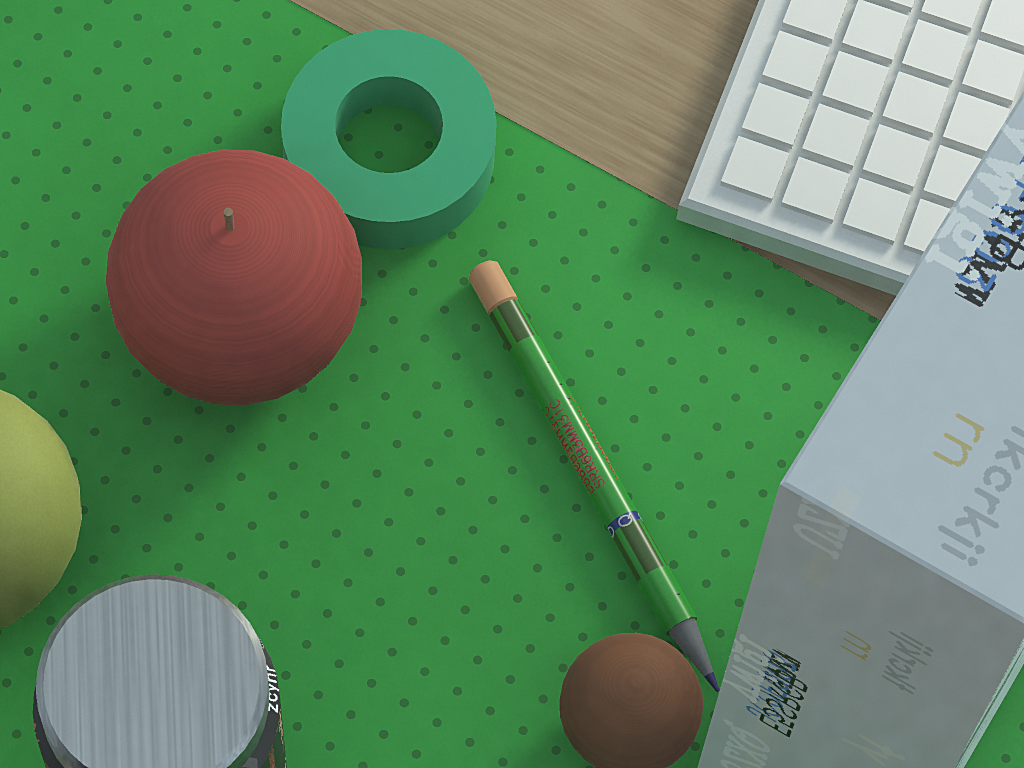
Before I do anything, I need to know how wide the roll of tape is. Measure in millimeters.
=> About 66 mm.
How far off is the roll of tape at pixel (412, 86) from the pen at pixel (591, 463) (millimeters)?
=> About 129 mm.
